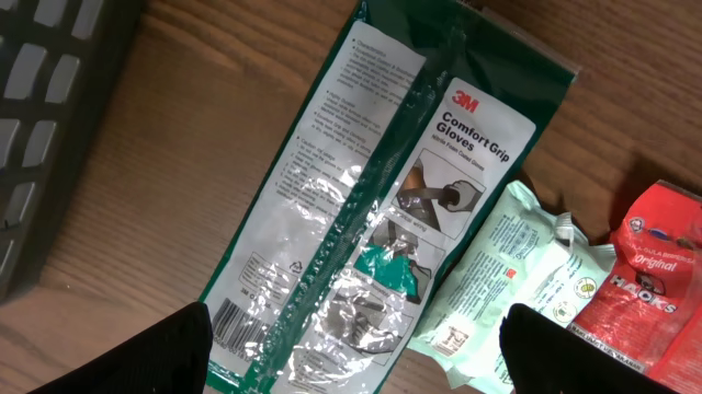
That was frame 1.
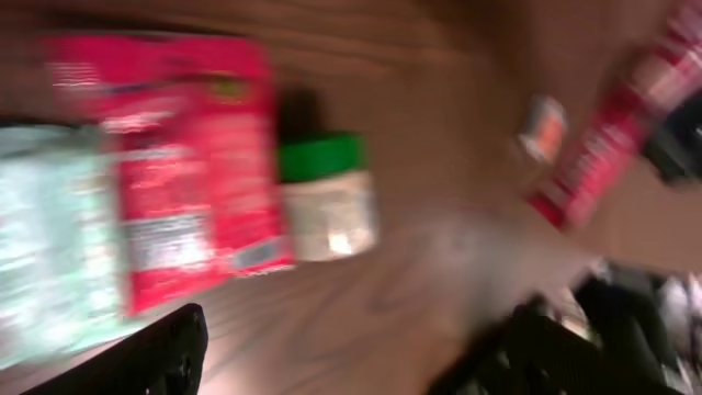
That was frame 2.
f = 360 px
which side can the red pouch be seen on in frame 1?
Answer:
Right.
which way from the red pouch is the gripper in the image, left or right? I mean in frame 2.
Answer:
Right.
